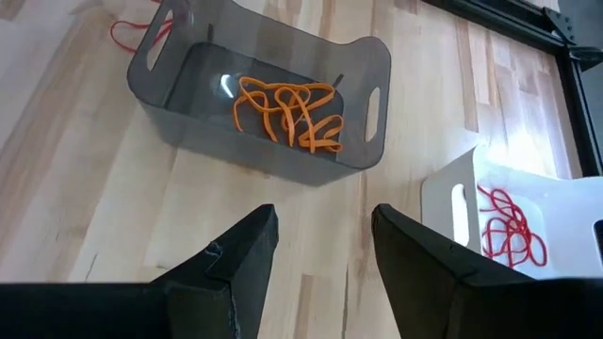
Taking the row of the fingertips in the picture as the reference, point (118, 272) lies below it.
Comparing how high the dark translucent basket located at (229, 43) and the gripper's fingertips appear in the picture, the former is higher.
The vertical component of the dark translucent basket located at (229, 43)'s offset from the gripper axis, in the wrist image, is 6.4 cm up.
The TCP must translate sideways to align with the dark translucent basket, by 8.6 cm to the left.
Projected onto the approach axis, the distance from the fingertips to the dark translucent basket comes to 25.0 cm.
